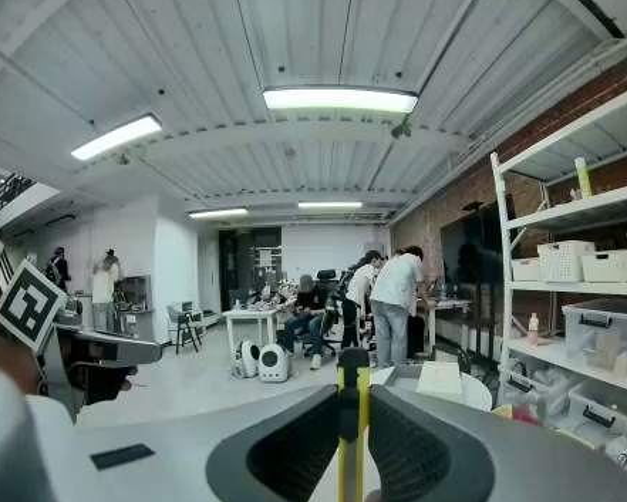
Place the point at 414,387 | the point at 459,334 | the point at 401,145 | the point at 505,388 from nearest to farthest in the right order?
the point at 414,387 → the point at 505,388 → the point at 459,334 → the point at 401,145

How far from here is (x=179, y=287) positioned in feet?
14.755

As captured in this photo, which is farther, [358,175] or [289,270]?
[289,270]

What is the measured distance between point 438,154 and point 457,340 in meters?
2.884

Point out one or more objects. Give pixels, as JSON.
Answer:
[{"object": "yellow utility knife", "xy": [351, 457]}]

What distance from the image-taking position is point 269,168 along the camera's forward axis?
3674 millimetres

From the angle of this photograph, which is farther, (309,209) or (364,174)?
(309,209)

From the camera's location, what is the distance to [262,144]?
2.957m

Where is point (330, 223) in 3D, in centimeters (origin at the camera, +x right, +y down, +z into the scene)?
(42.7, -70.0, 557.2)

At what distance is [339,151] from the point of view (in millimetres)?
3121

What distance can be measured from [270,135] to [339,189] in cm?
229.6

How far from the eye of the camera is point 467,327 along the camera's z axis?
7.297 feet

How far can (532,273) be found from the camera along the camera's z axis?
2.914ft

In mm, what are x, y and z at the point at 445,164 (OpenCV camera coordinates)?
(2065, -1502, 3033)

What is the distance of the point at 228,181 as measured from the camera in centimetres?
404.1

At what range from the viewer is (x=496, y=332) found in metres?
1.757

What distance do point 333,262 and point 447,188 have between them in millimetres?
3176

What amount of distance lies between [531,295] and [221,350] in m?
4.414
